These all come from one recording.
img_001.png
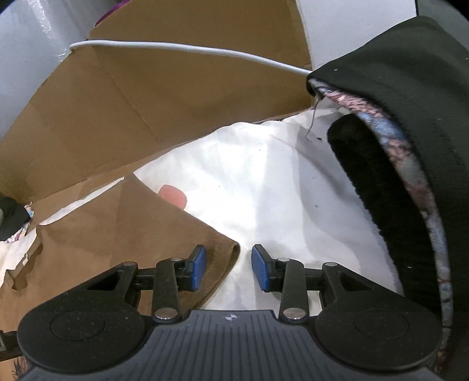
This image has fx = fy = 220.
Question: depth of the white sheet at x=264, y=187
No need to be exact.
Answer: 181 mm

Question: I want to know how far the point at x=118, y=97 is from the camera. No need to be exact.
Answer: 254 mm

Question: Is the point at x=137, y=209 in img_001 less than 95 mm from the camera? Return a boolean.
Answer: False

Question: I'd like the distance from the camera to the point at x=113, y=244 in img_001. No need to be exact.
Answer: 201 mm

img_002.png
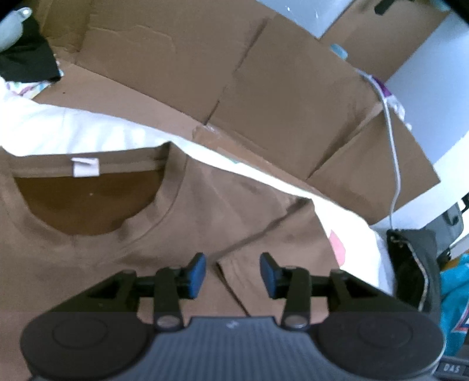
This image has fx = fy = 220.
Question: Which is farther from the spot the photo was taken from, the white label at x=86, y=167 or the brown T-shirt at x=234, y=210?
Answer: The brown T-shirt

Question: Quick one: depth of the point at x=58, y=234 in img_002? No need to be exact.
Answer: 120 mm

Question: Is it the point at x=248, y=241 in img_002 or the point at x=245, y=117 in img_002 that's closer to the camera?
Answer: The point at x=248, y=241 in img_002

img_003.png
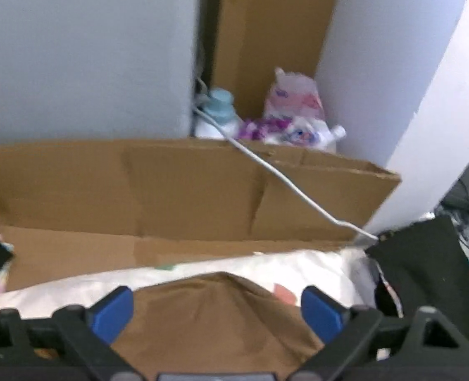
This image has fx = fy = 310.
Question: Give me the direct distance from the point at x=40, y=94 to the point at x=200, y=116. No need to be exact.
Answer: 274 mm

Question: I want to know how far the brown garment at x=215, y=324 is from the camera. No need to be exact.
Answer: 452 mm

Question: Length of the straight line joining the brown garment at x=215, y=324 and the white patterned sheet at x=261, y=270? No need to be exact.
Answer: 132 mm

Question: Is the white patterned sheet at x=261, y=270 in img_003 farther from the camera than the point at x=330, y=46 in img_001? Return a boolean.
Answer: True

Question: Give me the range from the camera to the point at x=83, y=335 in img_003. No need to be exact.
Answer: 69 mm

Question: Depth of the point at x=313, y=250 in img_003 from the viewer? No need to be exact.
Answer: 585 mm

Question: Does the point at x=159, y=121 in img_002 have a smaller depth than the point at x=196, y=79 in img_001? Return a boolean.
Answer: False

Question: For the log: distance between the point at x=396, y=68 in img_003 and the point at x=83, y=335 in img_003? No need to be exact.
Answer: 522 mm

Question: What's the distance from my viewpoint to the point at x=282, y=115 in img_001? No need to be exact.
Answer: 266 mm

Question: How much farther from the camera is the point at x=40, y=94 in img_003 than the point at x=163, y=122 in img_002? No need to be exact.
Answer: 80 mm

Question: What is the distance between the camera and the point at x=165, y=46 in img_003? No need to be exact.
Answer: 378 mm

